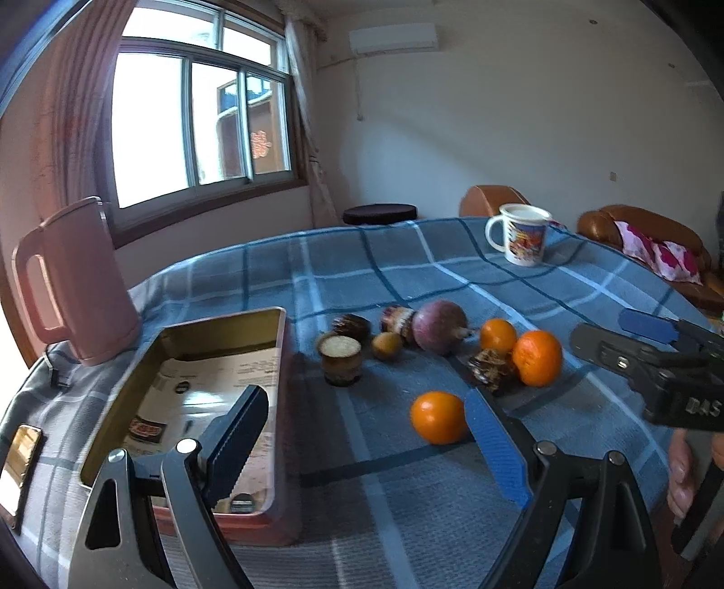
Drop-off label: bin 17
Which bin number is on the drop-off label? Bin 17
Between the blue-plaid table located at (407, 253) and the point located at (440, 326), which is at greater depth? the blue-plaid table
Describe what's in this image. Gripper arms reach over a cloth-covered table with produce, a rectangular container, a pitcher and a cup, in a room with a window and brown leather seating.
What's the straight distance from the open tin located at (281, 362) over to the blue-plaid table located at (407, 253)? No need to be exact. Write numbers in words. thirty-four centimetres
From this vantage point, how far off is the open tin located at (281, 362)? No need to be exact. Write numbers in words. nineteen centimetres
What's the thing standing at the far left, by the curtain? A pink plastic pitcher
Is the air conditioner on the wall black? No, the air conditioner is white.
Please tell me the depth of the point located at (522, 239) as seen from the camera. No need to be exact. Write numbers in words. forty-two centimetres
